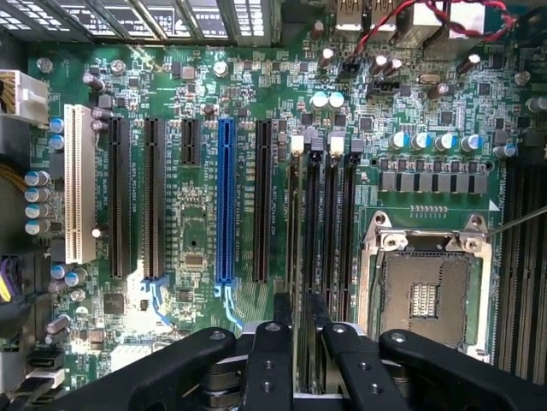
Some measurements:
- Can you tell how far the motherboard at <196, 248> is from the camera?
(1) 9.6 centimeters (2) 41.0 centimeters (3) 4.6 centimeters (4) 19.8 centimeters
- 4
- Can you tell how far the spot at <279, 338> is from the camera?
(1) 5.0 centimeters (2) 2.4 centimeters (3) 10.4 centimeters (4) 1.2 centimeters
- 3
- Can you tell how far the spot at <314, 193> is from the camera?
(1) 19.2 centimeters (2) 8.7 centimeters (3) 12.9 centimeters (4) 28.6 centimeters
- 1
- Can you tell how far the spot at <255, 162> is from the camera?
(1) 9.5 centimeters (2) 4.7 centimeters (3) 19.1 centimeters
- 3
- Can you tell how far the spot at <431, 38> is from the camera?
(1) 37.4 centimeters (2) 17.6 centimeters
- 2
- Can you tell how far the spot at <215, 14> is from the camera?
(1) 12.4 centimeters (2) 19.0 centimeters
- 2
